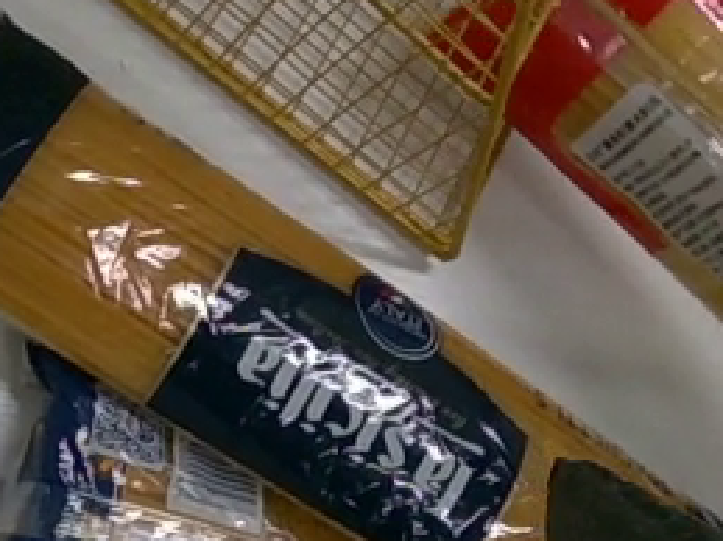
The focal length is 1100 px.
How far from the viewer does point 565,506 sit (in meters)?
0.142

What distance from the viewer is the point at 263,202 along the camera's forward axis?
1.064 ft

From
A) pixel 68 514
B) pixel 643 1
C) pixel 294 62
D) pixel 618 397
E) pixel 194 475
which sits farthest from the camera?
pixel 618 397

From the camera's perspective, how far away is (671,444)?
0.424 m

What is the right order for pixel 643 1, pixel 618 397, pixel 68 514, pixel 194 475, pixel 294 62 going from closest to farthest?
1. pixel 68 514
2. pixel 194 475
3. pixel 643 1
4. pixel 294 62
5. pixel 618 397

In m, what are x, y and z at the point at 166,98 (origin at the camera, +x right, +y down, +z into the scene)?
(-0.062, -0.054, 0.347)

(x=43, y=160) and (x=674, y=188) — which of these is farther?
(x=674, y=188)

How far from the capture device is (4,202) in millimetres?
279

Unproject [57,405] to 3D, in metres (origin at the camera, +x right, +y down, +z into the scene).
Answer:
(-0.081, 0.036, 0.284)

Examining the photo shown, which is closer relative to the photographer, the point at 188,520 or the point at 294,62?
the point at 188,520

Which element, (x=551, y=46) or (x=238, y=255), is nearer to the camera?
(x=238, y=255)

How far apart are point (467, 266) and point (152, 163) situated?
5.27 inches

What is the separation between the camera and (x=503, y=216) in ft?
1.337

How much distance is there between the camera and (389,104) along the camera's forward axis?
391mm

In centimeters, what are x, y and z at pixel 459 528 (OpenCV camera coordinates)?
(2.8, 7.4, 31.0)

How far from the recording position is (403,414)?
1.011ft

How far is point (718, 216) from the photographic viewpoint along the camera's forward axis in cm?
35.5

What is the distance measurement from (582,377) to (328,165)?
125mm

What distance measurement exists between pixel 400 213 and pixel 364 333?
7.8 cm

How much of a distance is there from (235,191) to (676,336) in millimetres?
205

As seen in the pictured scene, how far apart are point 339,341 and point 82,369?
72mm

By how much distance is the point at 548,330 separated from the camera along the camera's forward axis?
1.329ft

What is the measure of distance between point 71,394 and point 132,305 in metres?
0.029
